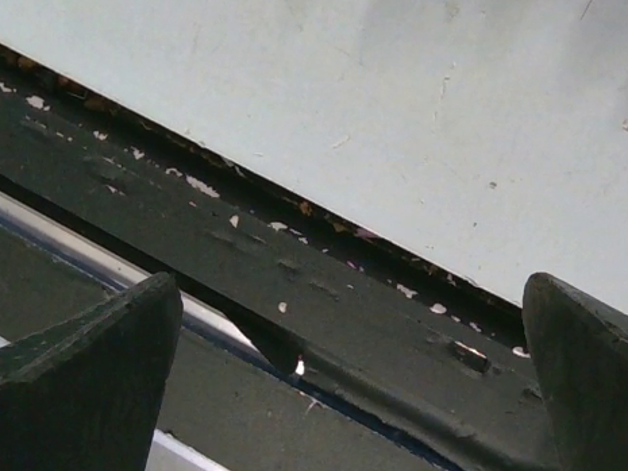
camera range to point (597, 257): 0.189 meters
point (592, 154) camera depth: 0.179 meters
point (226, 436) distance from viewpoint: 0.259 meters
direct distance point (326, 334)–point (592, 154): 0.117 meters
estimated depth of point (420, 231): 0.206 meters
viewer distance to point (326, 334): 0.229 meters
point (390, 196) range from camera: 0.206 meters
